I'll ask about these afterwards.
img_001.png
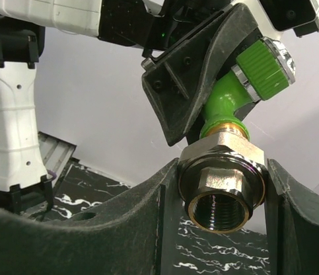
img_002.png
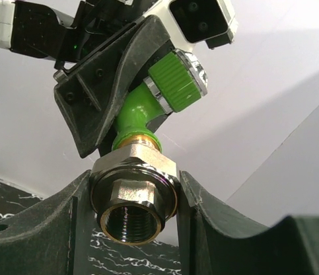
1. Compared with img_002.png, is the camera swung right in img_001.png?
no
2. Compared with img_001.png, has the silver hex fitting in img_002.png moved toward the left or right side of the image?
left
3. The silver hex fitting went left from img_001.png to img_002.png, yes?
yes
